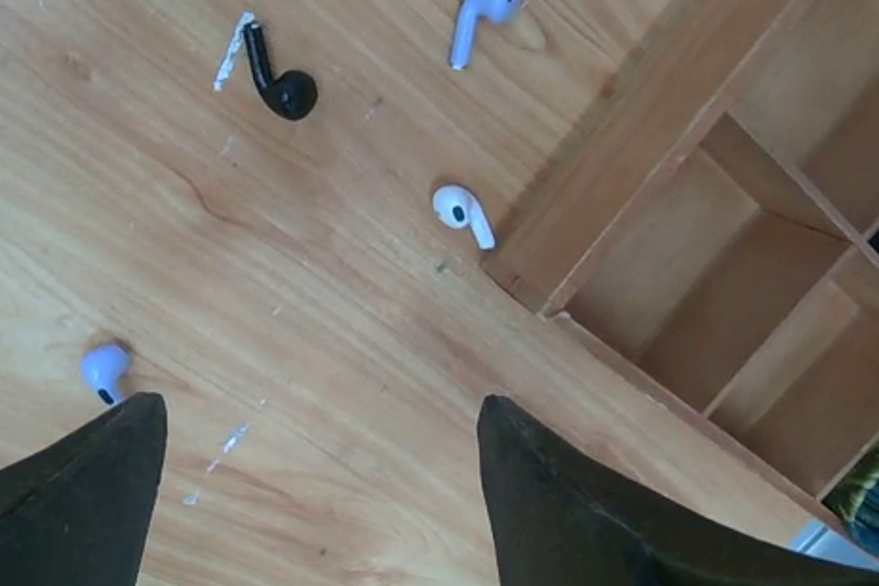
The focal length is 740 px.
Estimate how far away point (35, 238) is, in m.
0.24
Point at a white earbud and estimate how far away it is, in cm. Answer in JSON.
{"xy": [457, 206], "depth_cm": 26.6}
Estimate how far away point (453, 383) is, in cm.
30.4
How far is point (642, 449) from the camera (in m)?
0.34
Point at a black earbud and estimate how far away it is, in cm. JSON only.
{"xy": [292, 94], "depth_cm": 23.6}
